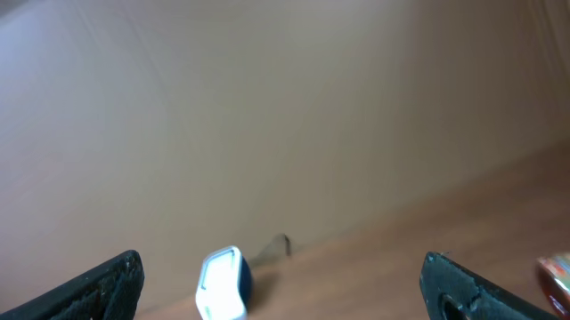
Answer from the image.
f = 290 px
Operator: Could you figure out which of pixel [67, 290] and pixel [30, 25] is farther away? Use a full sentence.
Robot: Of the two, pixel [67, 290] and pixel [30, 25], the farther is pixel [30, 25].
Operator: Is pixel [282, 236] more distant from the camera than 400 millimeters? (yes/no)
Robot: Yes
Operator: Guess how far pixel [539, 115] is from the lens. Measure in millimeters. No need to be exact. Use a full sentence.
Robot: Pixel [539, 115] appears at a camera distance of 559 millimeters.
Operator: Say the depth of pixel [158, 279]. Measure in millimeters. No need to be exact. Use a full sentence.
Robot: In camera coordinates, pixel [158, 279] has a depth of 719 millimeters.
